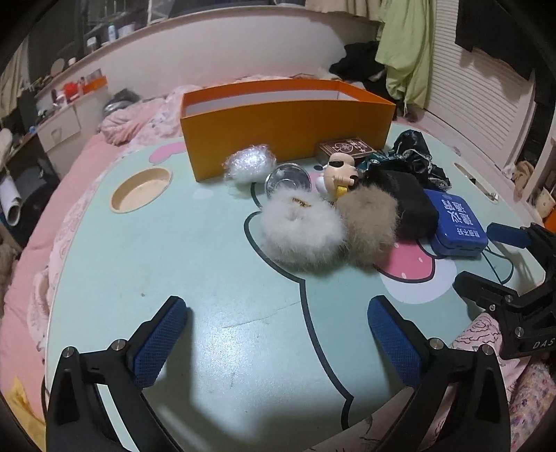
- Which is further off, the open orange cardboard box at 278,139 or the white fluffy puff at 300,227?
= open orange cardboard box
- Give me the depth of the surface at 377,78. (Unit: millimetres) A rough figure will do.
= 879
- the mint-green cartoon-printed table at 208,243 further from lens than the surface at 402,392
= yes
